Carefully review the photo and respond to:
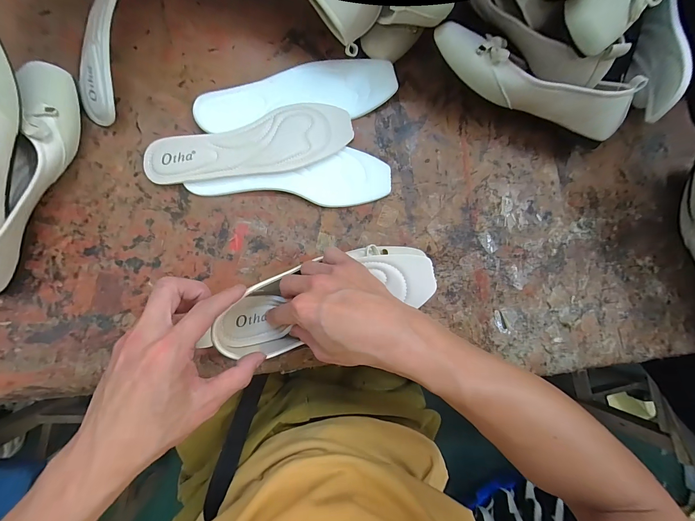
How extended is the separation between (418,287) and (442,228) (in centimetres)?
11.2

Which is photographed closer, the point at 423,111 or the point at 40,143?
the point at 40,143

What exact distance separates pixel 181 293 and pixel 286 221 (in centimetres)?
15.5

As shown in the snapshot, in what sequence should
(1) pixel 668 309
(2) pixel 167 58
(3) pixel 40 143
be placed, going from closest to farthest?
(3) pixel 40 143 → (2) pixel 167 58 → (1) pixel 668 309

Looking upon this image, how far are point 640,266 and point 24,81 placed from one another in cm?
75.7

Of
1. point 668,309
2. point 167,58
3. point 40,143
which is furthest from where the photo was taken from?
point 668,309

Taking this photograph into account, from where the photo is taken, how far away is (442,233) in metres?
0.39

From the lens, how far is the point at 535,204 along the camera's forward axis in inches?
15.83

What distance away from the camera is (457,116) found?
0.40m

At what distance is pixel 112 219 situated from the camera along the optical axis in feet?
1.14

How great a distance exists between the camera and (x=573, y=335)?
39.1 centimetres

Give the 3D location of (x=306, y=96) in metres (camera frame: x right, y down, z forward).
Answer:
(-0.052, -0.205, 0.380)

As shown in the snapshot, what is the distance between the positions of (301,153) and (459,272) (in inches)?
9.62

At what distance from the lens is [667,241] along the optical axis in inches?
16.79

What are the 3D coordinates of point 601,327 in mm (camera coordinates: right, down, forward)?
(336, 89, 401)

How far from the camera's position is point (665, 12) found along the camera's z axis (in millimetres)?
354

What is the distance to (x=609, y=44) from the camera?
1.025 feet

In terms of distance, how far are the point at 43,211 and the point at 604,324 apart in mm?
695

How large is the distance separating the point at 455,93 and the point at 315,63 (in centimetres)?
18.6

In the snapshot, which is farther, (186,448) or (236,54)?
(186,448)

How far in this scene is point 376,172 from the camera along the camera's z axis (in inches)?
14.89

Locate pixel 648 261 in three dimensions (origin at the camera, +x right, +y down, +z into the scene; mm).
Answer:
(415, 1, 419)
